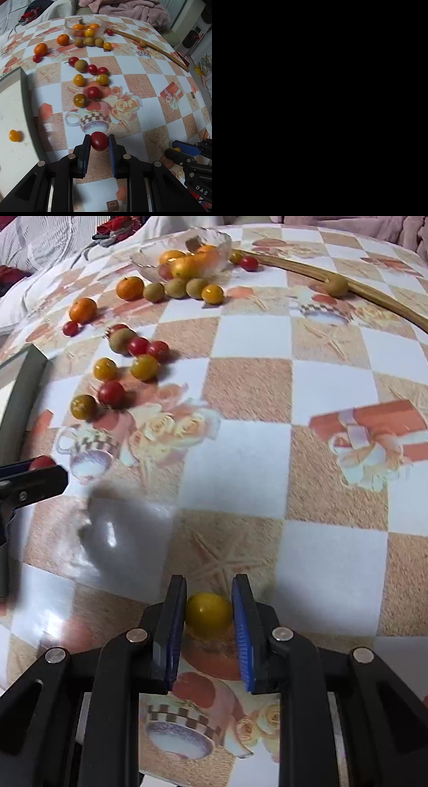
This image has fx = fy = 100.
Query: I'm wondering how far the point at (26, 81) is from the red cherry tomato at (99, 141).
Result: around 19.9cm
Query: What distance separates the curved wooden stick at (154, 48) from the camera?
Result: around 27.9cm
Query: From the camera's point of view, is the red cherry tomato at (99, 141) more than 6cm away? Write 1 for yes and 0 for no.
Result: 1
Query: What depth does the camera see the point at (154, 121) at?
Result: around 18.2cm
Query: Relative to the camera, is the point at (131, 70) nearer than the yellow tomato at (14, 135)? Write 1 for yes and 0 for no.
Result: 0
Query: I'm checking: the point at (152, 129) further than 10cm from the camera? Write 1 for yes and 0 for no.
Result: 1
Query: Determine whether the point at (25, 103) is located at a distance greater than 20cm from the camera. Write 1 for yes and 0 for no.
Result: 0
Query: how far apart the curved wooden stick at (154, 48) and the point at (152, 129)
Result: around 28.0cm
